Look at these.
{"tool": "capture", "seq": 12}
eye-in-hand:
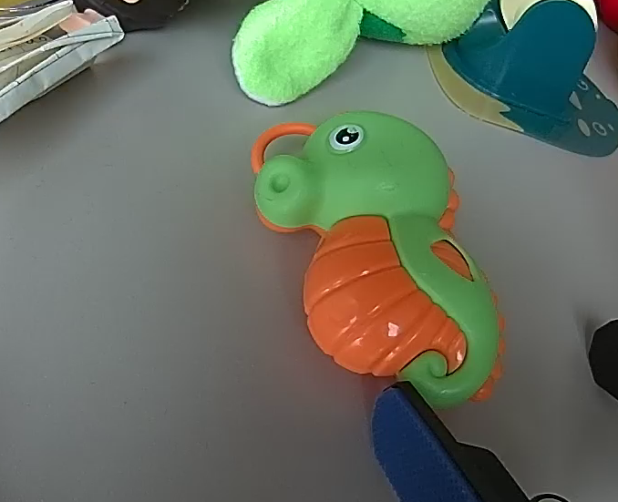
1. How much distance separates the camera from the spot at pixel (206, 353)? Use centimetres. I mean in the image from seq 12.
About 11.7 cm
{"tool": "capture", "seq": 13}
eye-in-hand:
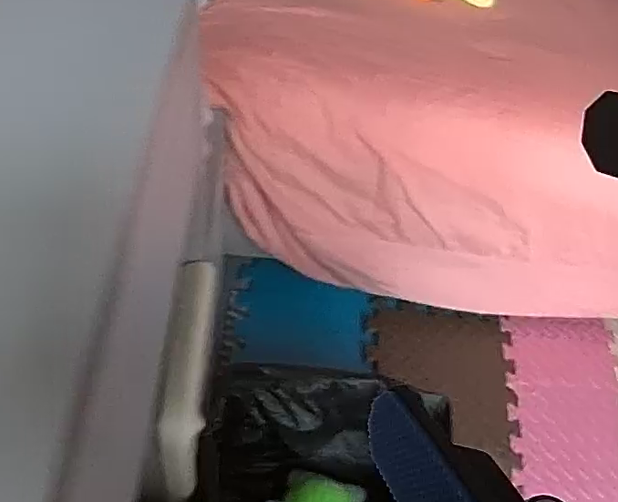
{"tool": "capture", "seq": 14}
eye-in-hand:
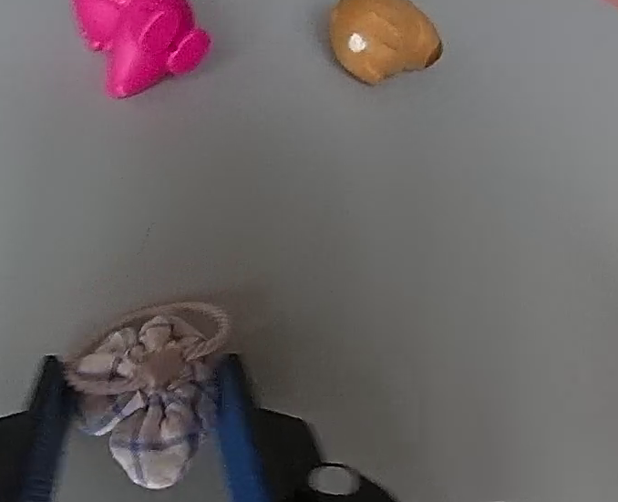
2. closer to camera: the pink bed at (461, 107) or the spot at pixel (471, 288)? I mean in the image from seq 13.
The pink bed at (461, 107)
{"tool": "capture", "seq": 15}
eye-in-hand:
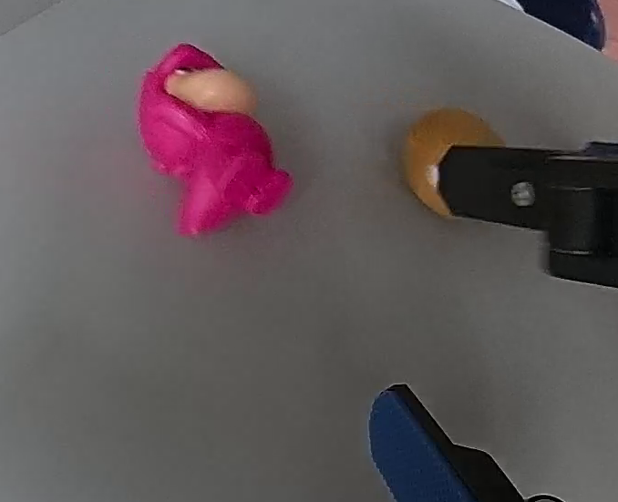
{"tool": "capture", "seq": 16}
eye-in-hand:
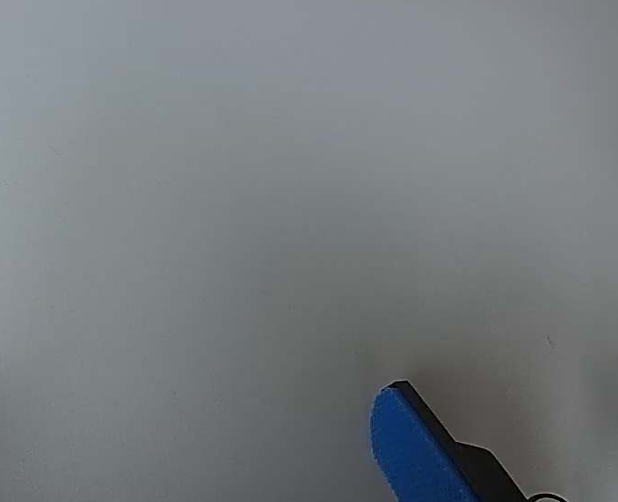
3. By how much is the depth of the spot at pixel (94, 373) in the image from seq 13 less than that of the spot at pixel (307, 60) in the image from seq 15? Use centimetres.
9.8 cm
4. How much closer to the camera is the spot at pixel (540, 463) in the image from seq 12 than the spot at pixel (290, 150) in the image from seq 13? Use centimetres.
70.3 cm
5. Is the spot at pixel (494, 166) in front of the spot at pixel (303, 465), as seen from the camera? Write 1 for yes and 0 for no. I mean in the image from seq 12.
0
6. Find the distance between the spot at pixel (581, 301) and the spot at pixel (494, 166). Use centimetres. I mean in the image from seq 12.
About 5.1 cm
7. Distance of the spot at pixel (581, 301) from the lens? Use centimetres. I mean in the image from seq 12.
About 15.5 cm
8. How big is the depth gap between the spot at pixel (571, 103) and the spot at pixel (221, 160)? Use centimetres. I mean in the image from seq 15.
About 12.7 cm
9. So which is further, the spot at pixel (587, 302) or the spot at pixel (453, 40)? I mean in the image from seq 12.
The spot at pixel (453, 40)
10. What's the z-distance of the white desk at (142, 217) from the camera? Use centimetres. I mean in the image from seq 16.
About 13.8 cm
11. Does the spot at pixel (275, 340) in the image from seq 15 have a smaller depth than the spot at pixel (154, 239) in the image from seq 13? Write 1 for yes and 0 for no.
1
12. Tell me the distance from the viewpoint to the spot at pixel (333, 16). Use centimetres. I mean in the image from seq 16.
About 21.7 cm
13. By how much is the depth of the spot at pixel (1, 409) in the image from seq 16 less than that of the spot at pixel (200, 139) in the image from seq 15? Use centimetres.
7.0 cm
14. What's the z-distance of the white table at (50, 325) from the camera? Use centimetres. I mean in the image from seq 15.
About 15.0 cm
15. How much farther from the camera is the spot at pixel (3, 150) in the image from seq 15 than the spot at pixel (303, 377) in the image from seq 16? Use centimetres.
6.6 cm
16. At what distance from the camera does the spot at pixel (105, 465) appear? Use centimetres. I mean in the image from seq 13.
About 18.8 cm
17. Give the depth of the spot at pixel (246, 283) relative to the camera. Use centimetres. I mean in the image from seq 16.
About 13.5 cm
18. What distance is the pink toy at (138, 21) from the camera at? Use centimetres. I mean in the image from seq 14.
About 16.7 cm
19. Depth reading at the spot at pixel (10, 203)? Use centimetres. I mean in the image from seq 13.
About 19.9 cm
